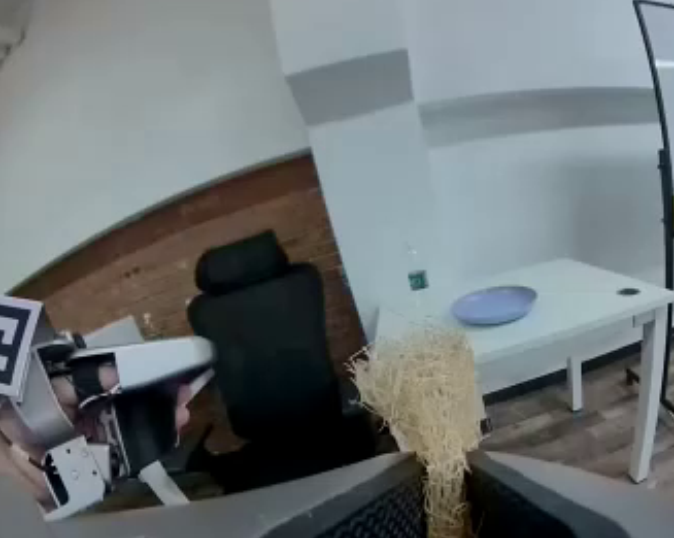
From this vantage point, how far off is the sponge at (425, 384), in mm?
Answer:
89 millimetres
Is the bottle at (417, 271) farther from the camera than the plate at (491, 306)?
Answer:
Yes
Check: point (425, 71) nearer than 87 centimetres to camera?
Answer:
No
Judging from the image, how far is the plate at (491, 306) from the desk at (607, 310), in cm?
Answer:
33.5 centimetres
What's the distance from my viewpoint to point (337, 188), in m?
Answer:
1.171 metres
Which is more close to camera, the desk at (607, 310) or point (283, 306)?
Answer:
The desk at (607, 310)
